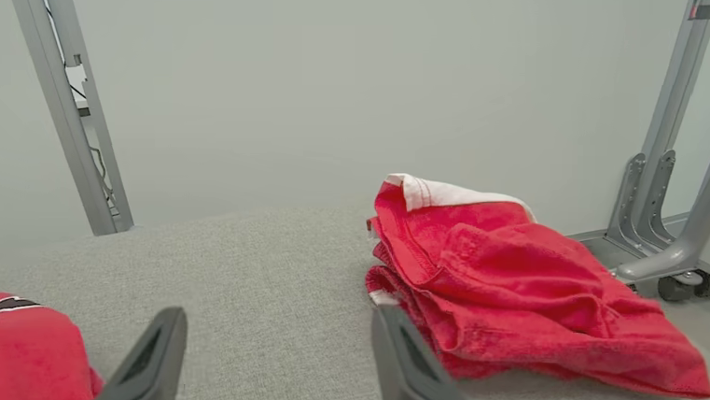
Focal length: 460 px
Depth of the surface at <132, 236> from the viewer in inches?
16.4
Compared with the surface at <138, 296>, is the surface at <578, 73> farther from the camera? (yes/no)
Yes.
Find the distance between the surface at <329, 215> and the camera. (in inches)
18.0
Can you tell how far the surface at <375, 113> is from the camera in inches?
31.5
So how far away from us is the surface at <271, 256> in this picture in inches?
14.5
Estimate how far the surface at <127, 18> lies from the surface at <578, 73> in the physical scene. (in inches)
28.9
